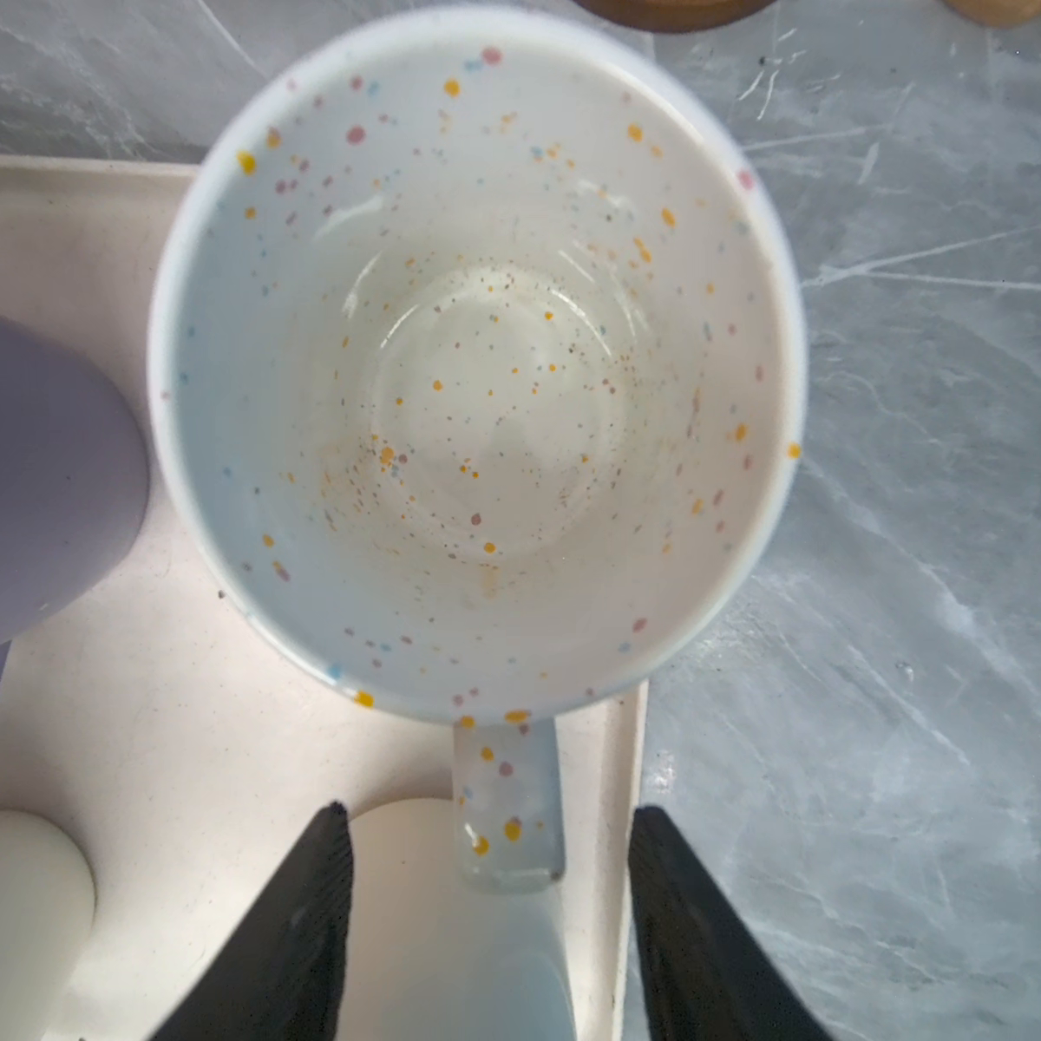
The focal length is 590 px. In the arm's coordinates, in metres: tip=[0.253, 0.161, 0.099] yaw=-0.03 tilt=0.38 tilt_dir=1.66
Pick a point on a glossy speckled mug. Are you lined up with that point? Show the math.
Glossy speckled mug: pixel (477, 316)
Spot straight below the gripper: (494, 837)
Error right in the image ≈ -0.008 m
Error up in the image ≈ 0.094 m
Image right, in the arm's axes = (cos(yaw), sin(yaw)) = (cos(-0.03), sin(-0.03)) = (1.000, -0.030)
Image up, in the arm's axes = (-sin(yaw), cos(yaw)) = (0.030, 1.000)
Move = error right × image right + error up × image up = -0.008 × (1.000, -0.030) + 0.094 × (0.030, 1.000) = (-0.005, 0.094) m
New position = tip + move = (0.253, 0.161) + (-0.005, 0.094) = (0.248, 0.255) m
Length of the move = √((-0.005)² + 0.094²) = 0.094 m
Lined up (within 0.02 m)? 0.094 ≥ 0.02, so no
